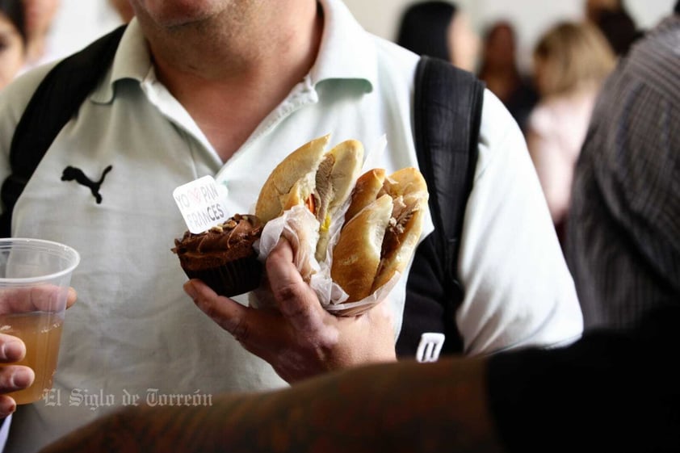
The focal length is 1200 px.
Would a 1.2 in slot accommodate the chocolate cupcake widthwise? no
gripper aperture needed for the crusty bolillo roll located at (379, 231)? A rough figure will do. about 3 in
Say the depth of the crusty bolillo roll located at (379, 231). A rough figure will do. about 41 in
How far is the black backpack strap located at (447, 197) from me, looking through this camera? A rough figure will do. about 47 in
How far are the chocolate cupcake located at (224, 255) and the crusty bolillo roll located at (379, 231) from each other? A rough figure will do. about 5 in
